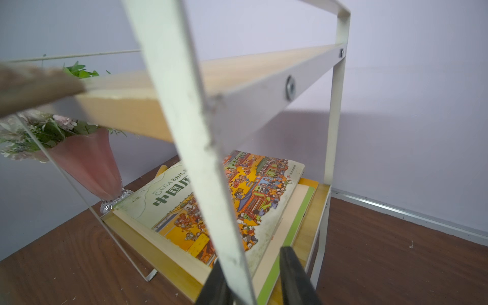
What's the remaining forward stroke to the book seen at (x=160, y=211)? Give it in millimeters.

Around 123 mm forward.

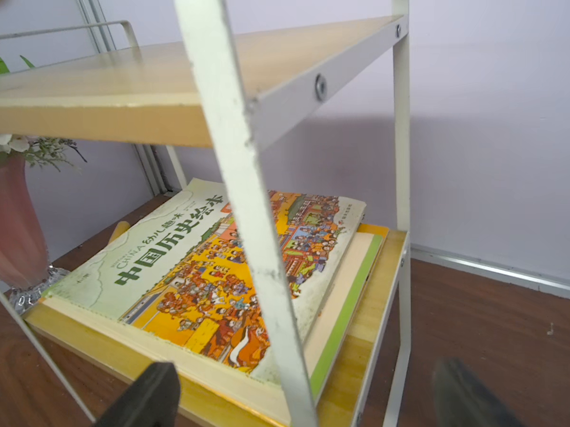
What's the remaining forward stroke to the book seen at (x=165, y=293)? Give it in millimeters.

Around 137 mm forward.

